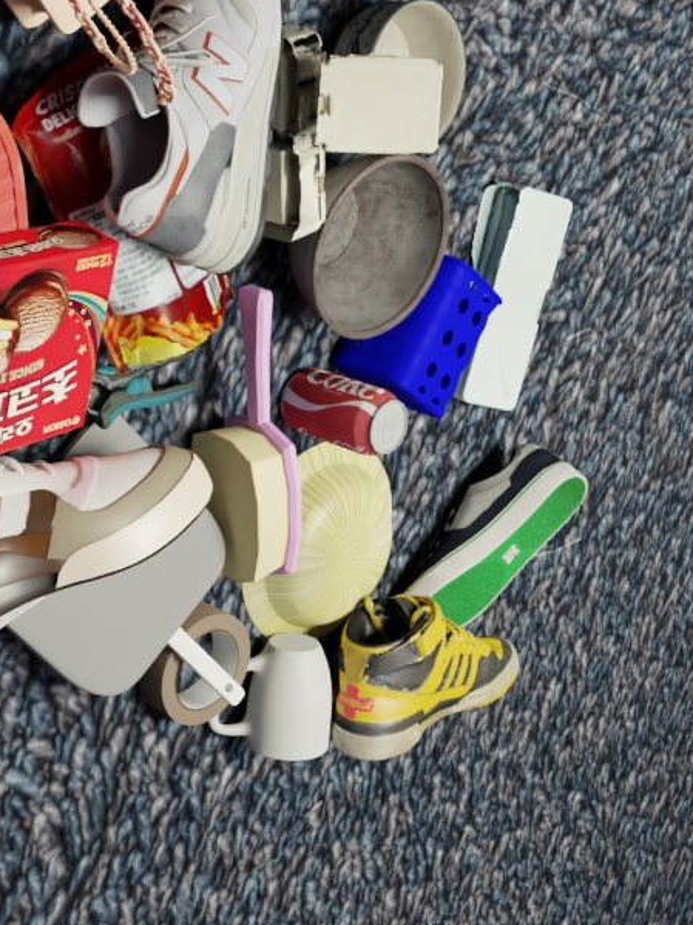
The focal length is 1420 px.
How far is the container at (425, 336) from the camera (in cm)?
116.9
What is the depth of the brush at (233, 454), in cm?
105.3
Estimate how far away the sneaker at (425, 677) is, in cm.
124.9
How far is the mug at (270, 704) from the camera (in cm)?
118.3
